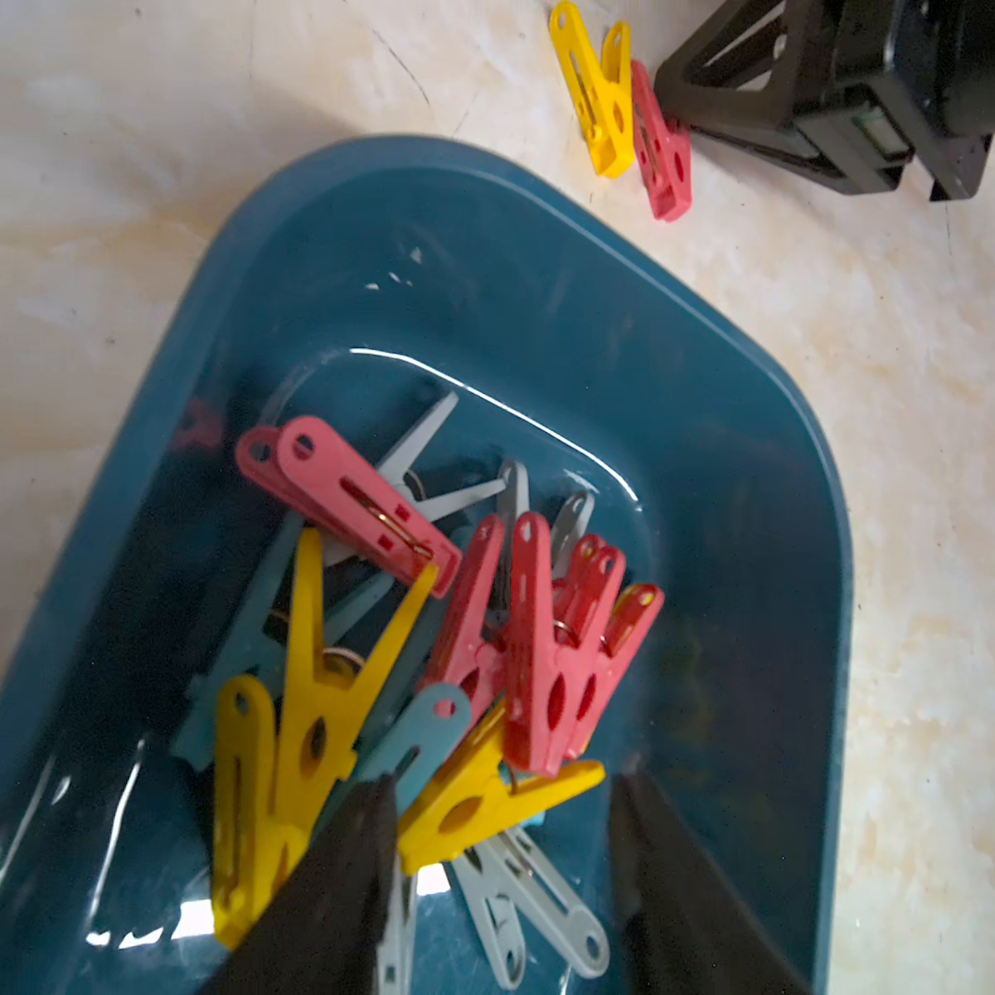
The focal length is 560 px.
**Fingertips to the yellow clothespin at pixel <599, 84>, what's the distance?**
214 mm.

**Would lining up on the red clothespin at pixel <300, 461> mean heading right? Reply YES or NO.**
NO.

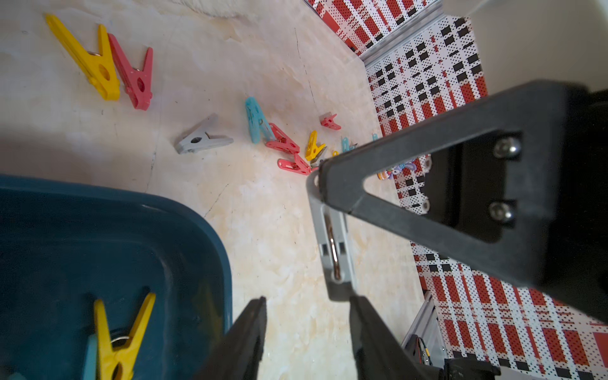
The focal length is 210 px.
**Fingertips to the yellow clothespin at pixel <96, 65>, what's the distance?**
209 mm.

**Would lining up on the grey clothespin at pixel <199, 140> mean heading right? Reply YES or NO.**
NO.

